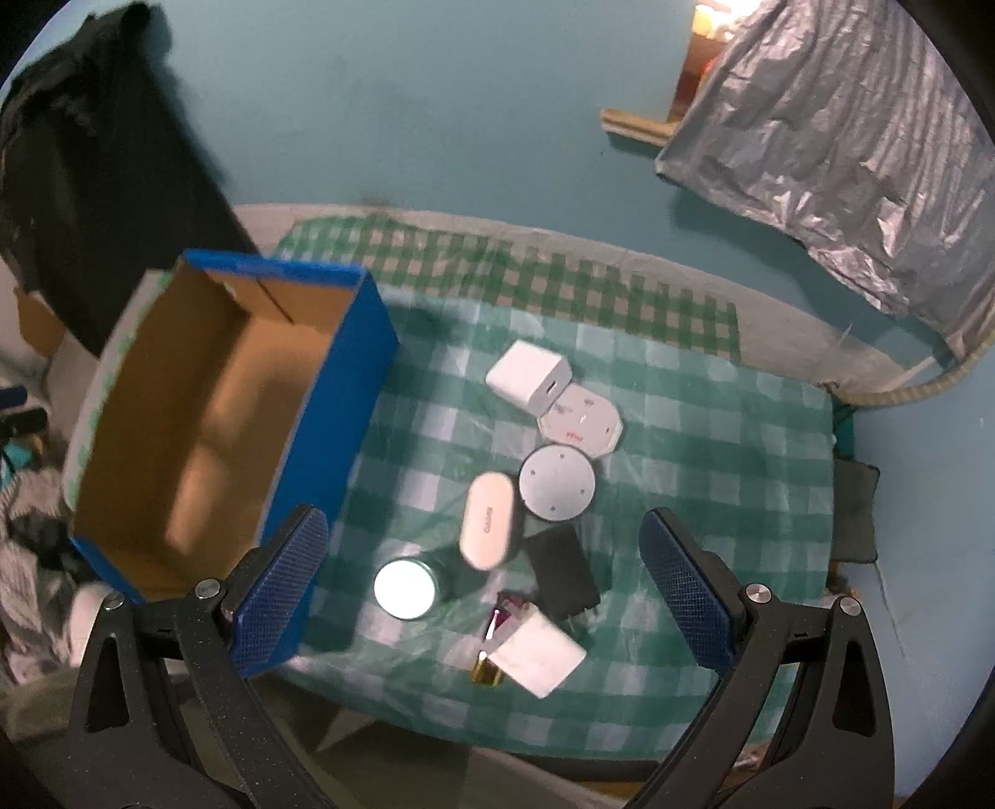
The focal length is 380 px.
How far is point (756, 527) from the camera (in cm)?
27.4
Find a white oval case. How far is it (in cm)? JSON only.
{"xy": [489, 520], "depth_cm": 26.9}
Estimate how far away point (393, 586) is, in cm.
21.8
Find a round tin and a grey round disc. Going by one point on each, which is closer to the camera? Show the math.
Round tin: pixel (408, 589), depth ≈ 21.7 cm
Grey round disc: pixel (557, 483), depth ≈ 27.5 cm
Depths: 21.7 < 27.5
Closer to the camera: round tin
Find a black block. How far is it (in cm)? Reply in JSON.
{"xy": [563, 573], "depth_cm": 24.0}
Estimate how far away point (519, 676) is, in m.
0.217
